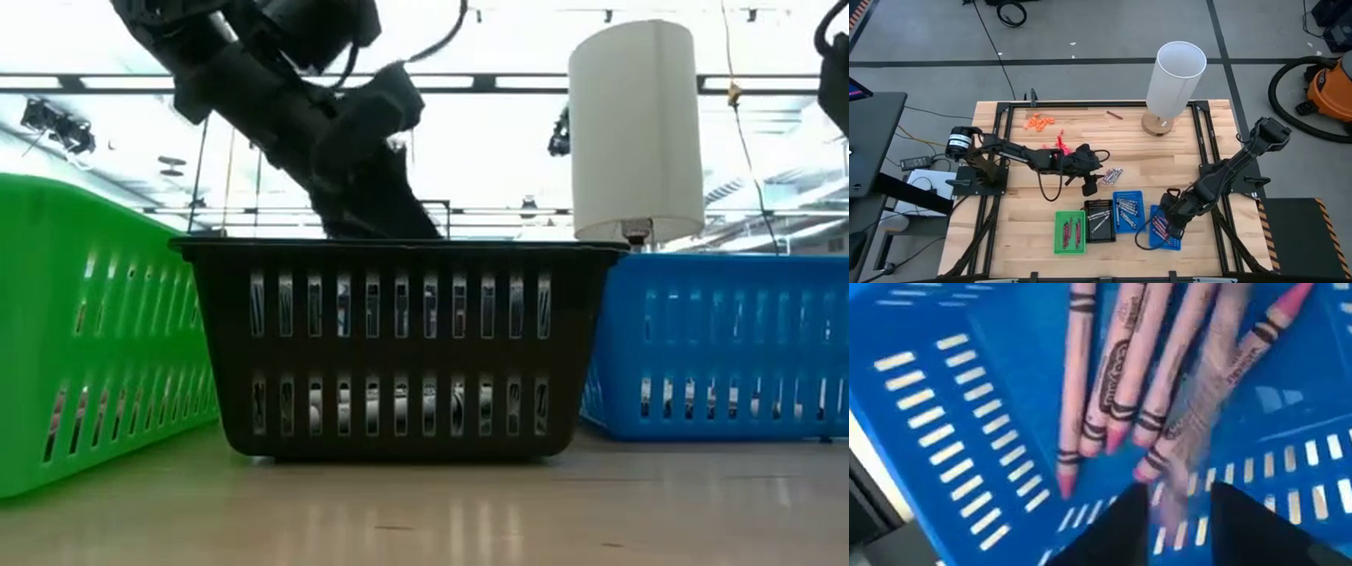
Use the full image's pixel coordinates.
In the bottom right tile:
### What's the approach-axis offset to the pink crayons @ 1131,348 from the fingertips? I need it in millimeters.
around 55 millimeters

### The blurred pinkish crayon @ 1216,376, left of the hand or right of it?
right

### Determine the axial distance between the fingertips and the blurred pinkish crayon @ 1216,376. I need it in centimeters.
around 4.9 centimeters

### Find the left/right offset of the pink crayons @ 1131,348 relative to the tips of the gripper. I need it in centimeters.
1.4 centimeters left

